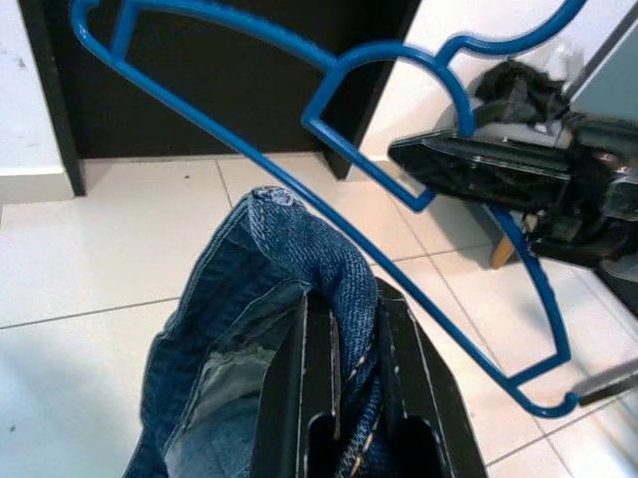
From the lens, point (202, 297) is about 0.14 meters away.
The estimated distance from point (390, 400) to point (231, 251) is 0.07 meters.
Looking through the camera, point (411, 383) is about 0.07 meters away.
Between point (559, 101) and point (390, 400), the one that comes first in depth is point (390, 400).
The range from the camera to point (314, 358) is 0.07 meters.
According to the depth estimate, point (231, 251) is 0.12 meters from the camera.
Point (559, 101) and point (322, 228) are 1.37 meters apart.
